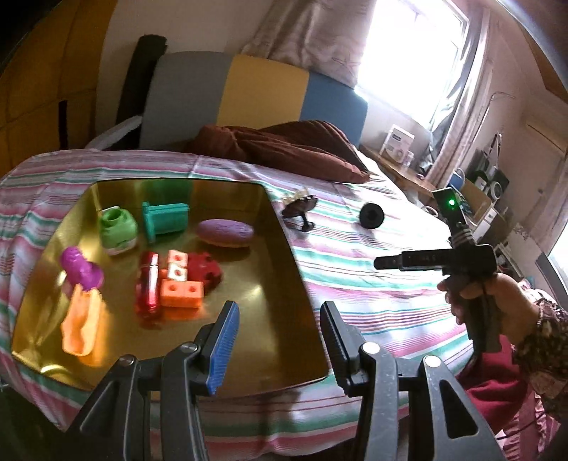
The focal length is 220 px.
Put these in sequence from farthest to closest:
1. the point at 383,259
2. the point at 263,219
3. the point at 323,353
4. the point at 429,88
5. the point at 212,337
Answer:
the point at 429,88, the point at 263,219, the point at 383,259, the point at 323,353, the point at 212,337

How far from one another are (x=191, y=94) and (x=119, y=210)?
86.6 centimetres

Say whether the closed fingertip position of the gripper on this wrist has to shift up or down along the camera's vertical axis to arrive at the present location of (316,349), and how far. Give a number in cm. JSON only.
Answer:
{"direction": "down", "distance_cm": 4.6}

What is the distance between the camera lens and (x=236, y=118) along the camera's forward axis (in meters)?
0.856

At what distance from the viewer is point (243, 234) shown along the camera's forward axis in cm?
26.5

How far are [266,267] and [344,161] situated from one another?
0.467m

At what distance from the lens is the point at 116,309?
168 mm

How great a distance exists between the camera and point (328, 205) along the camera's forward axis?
0.460m

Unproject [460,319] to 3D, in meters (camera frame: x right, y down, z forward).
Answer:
(0.227, 0.090, 0.192)

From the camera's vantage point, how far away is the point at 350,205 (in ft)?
1.636

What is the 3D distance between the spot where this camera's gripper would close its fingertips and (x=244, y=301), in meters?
0.104

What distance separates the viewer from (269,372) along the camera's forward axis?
0.177 metres

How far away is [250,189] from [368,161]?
28.82 inches

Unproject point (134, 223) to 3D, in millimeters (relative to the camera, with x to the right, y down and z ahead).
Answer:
(-168, -28, 212)

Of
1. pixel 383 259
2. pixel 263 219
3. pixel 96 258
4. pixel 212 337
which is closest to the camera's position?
pixel 212 337

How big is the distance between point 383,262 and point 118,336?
12.74 inches

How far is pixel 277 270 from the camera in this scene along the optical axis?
0.253 metres

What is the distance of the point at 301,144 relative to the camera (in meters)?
0.660

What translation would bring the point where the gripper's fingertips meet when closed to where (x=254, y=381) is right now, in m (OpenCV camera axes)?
(-0.022, 0.084, 0.037)

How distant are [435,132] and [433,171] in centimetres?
33.6

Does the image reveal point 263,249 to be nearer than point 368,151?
Yes

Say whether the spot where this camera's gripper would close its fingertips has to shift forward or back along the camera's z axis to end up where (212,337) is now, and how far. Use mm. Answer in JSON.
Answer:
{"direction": "back", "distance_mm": 47}

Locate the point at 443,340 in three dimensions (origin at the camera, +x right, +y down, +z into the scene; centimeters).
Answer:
(26.5, 15.1, 25.6)

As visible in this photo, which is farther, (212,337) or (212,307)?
(212,307)

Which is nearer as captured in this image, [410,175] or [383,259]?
[383,259]

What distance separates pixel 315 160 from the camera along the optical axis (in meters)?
0.521

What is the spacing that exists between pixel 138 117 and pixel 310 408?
114.7cm
